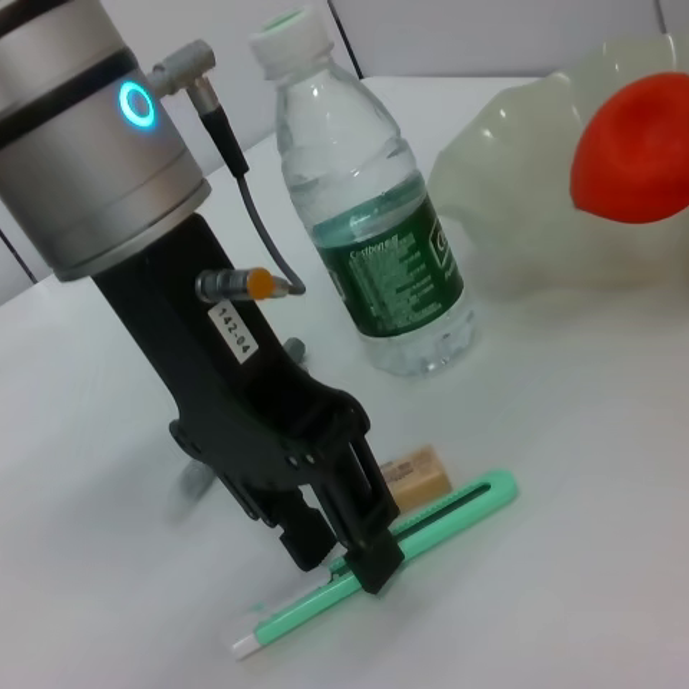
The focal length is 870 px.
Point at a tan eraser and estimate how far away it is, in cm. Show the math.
Pixel: (416, 481)
Opposite edges: (406, 457), (428, 502)
Size in the image = √((428 - 406)² + (502 - 457)²) = 50 px
Real size ≈ 2.2 cm
Depth = focal length × real size / size in the image = 870 × 2.2 / 50 = 38.3 cm
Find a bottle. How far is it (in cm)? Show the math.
Pixel: (353, 180)
Opposite edges: (301, 221), (415, 165)
Size in the image = √((415 - 301)² + (221 - 165)²) = 127 px
Real size ≈ 5.8 cm
Depth = focal length × real size / size in the image = 870 × 5.8 / 127 = 39.7 cm
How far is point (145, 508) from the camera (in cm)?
44.7
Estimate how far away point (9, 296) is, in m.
0.85
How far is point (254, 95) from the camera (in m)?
0.90
